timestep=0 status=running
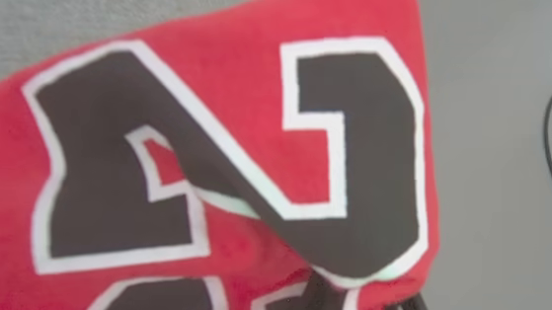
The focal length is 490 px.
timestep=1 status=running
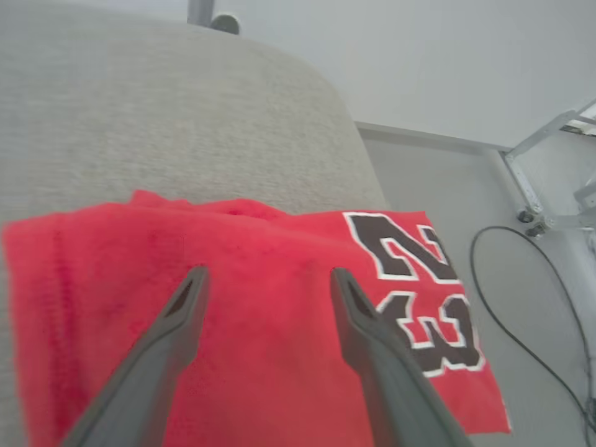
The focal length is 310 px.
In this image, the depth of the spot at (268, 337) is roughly 13.9 cm.
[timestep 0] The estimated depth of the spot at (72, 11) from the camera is 21.6 cm.
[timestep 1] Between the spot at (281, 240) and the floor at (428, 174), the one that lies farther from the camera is the floor at (428, 174).
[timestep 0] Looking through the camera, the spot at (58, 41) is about 20.7 cm away.
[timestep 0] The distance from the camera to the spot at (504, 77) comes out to 68.2 cm.
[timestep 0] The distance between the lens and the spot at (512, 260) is 56.7 cm.
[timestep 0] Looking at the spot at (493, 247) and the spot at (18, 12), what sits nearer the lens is the spot at (18, 12).
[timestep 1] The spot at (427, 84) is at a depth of 69.2 cm.
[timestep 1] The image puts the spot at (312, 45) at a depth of 54.3 cm.
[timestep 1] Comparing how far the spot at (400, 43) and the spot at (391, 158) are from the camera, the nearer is the spot at (400, 43).
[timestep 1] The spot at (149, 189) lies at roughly 17.3 cm from the camera.
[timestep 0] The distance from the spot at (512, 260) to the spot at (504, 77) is 27.2 cm.
